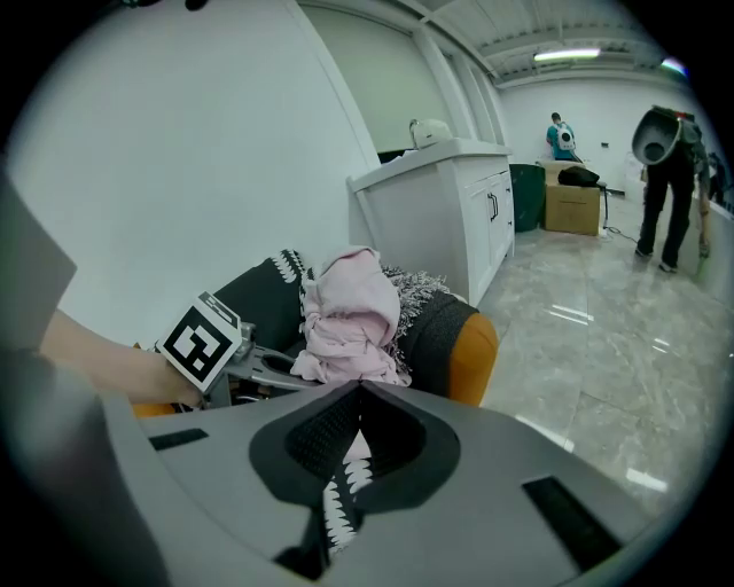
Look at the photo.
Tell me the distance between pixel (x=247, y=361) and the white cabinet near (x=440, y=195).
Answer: The distance is about 61.5cm.
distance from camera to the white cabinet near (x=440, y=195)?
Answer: I'd estimate 47.4cm.
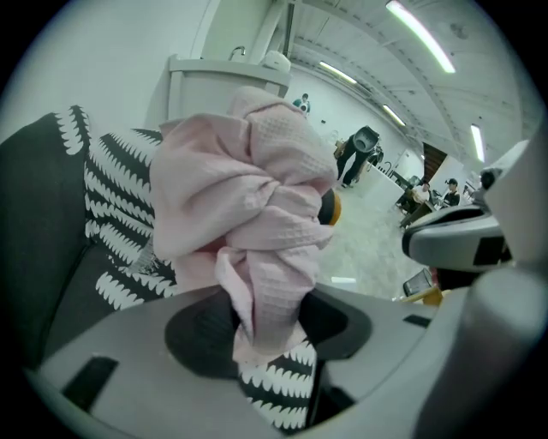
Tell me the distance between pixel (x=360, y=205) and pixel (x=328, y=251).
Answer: The distance is about 144.9cm.
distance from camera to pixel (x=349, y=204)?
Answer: I'd estimate 172.2cm.
